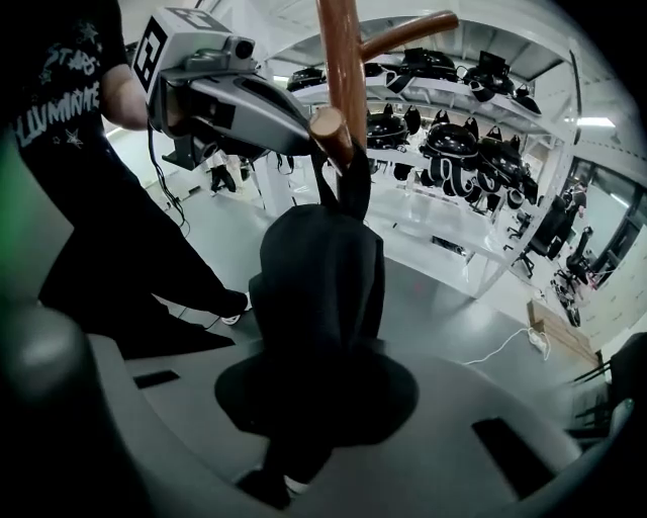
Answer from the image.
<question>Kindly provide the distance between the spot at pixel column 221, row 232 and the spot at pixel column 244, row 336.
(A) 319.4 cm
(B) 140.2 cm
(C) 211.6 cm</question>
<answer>B</answer>
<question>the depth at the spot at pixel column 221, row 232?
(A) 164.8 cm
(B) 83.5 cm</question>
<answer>A</answer>
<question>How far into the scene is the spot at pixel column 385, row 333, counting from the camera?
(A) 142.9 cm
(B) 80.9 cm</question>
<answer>B</answer>
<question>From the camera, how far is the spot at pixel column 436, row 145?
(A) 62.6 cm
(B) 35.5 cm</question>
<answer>A</answer>
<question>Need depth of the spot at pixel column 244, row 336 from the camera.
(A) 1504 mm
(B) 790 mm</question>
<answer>B</answer>
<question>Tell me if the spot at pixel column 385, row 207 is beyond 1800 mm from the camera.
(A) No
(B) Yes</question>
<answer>A</answer>
